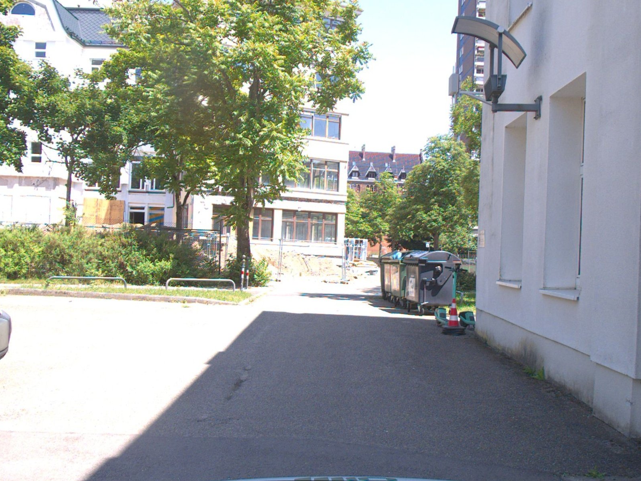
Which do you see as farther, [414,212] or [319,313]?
[414,212]

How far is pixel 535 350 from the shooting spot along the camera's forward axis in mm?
8299

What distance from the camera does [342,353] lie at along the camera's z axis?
355 inches

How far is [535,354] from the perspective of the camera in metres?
8.24

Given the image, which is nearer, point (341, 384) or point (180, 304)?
point (341, 384)

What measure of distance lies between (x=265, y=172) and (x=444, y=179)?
4419 cm

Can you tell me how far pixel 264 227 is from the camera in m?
54.7

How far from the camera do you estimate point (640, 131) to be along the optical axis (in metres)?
5.43

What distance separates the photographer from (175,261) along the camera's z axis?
71.1 feet

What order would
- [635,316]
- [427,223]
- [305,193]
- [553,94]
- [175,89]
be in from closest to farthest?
1. [635,316]
2. [553,94]
3. [175,89]
4. [305,193]
5. [427,223]

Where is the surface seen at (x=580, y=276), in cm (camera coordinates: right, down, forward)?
(307, 40, 769)

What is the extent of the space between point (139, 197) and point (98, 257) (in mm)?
34652

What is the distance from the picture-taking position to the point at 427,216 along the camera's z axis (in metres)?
62.6

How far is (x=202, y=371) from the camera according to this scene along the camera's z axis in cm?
755

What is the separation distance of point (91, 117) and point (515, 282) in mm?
17210

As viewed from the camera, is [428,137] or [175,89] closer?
[175,89]

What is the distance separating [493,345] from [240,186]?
13369 mm

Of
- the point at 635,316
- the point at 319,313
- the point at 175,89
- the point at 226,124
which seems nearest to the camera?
the point at 635,316

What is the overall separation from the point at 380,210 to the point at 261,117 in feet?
169

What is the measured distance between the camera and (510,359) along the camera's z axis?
29.3ft

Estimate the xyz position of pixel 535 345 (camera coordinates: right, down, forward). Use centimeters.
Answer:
(274, 127, 829)

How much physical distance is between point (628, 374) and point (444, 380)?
231 centimetres

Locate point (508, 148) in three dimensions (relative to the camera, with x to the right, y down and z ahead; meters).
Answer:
(2.88, -1.34, 9.93)
